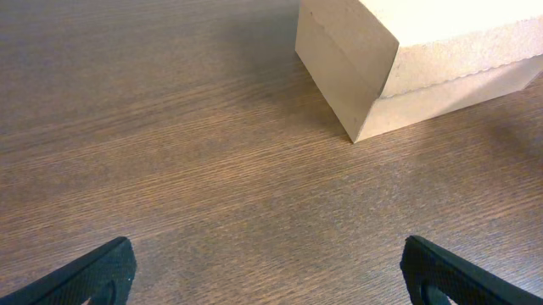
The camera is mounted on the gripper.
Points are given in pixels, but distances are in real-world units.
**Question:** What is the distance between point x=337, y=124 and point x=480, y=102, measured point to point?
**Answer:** 5.8 inches

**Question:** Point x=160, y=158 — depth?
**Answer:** 9.0 inches

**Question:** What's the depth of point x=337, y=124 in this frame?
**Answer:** 9.9 inches

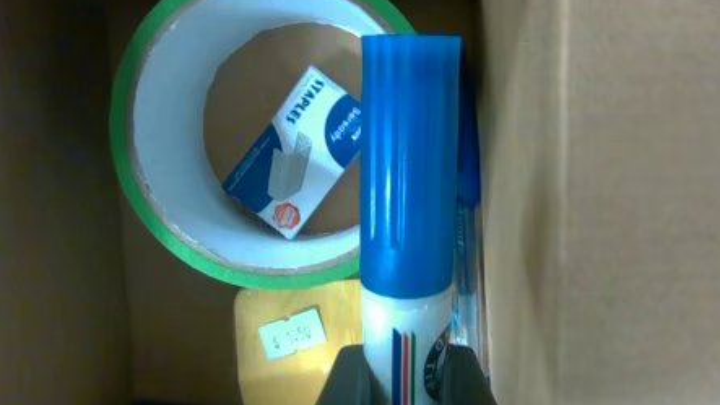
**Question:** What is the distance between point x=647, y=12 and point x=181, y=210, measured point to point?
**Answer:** 5.0 inches

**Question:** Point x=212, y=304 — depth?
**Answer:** 7.9 inches

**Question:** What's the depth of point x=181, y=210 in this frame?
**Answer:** 6.2 inches

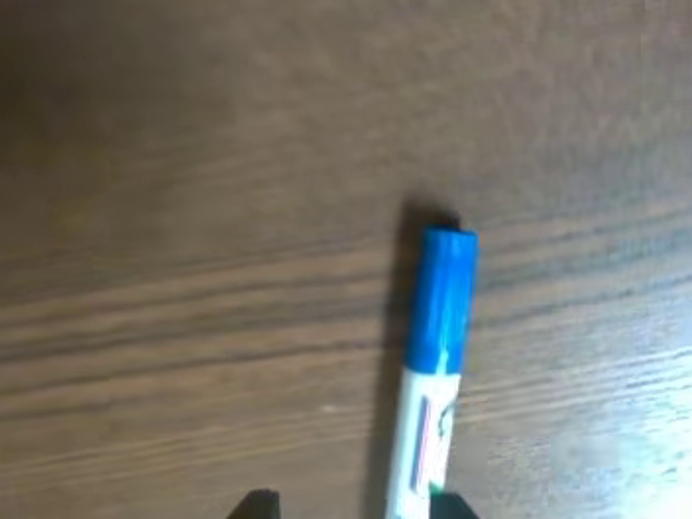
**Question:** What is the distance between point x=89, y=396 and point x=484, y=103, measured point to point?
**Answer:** 5.7 inches

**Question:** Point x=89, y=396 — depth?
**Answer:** 7.7 inches

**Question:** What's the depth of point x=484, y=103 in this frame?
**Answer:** 6.7 inches

